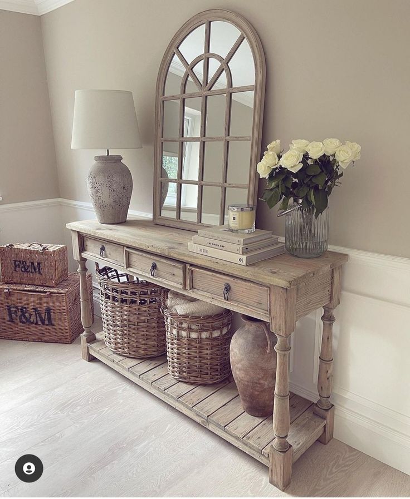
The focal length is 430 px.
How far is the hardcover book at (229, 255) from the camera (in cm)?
166.4
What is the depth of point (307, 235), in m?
1.679
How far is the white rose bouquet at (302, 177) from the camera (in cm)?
157.2
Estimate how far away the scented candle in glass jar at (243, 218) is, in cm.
170.5
